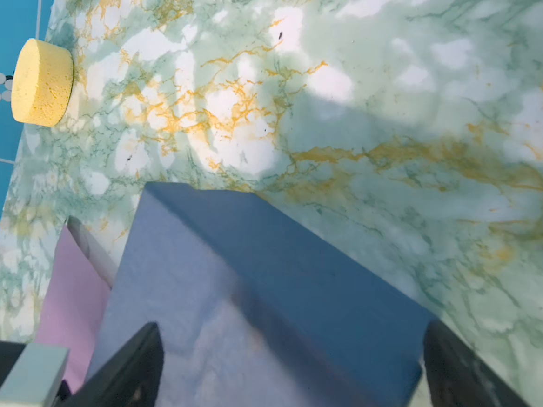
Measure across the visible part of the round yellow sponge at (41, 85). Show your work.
Real size ≈ 9.5 cm
Opposite edges: (33, 124), (51, 44)
Size in the image = √((51 - 33)² + (124 - 44)²) = 82 px
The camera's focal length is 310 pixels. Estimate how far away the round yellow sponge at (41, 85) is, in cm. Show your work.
Depth = focal length · real size / size in the image = 310 · 9.5 / 82 = 35.9 cm
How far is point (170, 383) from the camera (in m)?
0.123
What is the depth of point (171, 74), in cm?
27.2
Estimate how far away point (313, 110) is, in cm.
18.6
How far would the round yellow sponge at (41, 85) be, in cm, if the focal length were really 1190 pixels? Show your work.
Depth = focal length · real size / size in the image = 1190 · 9.5 / 82 = 137.9 cm
